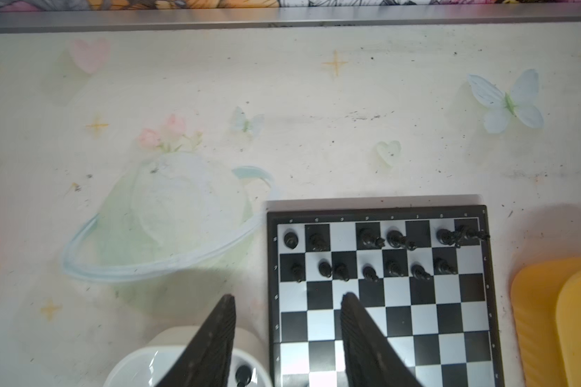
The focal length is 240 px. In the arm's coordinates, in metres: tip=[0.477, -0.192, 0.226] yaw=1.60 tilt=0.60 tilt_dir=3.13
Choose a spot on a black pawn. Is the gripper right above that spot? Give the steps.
Black pawn: at (289, 238)
Spot straight below the gripper: (283, 242)
Error right in the image ≈ 0.008 m
Error up in the image ≈ 0.006 m
Image right, in the arm's axes = (cos(yaw), sin(yaw)) = (cos(1.60), sin(1.60)) = (-0.029, 1.000)
Image up, in the arm's axes = (-sin(yaw), cos(yaw)) = (-1.000, -0.029)
Move = error right × image right + error up × image up = 0.008 × (-0.029, 1.000) + 0.006 × (-1.000, -0.029) = (-0.006, 0.008) m
Goal = tip + move = (0.477, -0.192) + (-0.006, 0.008) = (0.471, -0.184) m
Length of the move = √((-0.006)² + 0.008²) = 0.010 m
Lined up (within 0.02 m)? 0.010 < 0.02, so yes
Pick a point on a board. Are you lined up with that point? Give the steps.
Board: at (434, 316)
Spot straight below the gripper: (283, 242)
Error right in the image ≈ 0.185 m
Error up in the image ≈ -0.085 m
Image right, in the arm's axes = (cos(yaw), sin(yaw)) = (cos(1.60), sin(1.60)) = (-0.029, 1.000)
Image up, in the arm's axes = (-sin(yaw), cos(yaw)) = (-1.000, -0.029)
Move = error right × image right + error up × image up = 0.185 × (-0.029, 1.000) + (-0.085) × (-1.000, -0.029) = (0.080, 0.187) m
Goal = tip + move = (0.477, -0.192) + (0.080, 0.187) = (0.557, -0.005) m
Length of the move = √(0.080² + 0.187²) = 0.203 m
Lined up (within 0.02 m)? 0.203 ≥ 0.02, so no
